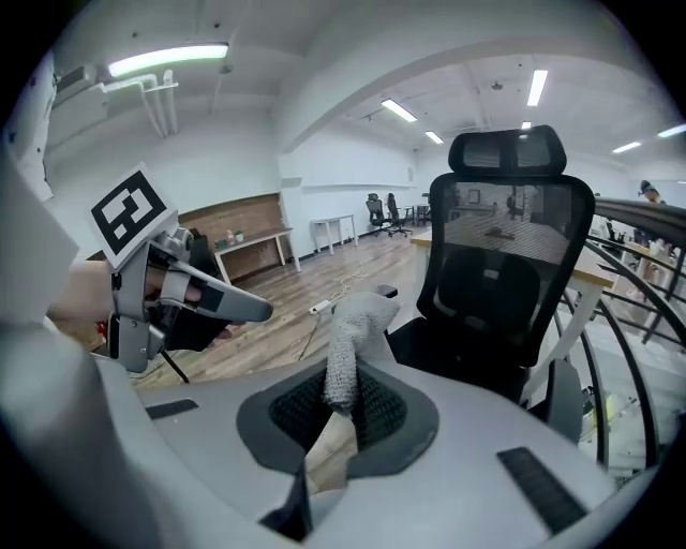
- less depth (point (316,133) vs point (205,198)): point (205,198)
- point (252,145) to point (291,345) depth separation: 0.9 m
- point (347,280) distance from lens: 2.1 m
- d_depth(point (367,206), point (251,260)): 1.4 m
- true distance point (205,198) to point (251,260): 1.3 m
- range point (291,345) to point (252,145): 3.1 m
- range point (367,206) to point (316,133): 2.2 m
